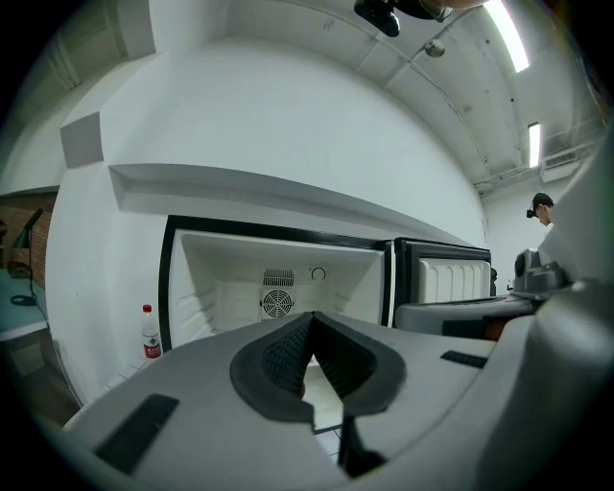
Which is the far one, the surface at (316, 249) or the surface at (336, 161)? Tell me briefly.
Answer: The surface at (336, 161), I'd say.
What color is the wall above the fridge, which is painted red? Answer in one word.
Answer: White
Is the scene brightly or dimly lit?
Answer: Brightly lit
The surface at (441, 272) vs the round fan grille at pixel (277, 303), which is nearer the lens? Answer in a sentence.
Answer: The closer one is the surface at (441, 272).
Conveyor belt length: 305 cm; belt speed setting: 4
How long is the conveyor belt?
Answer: 305 cm
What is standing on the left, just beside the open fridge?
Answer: A plastic bottle
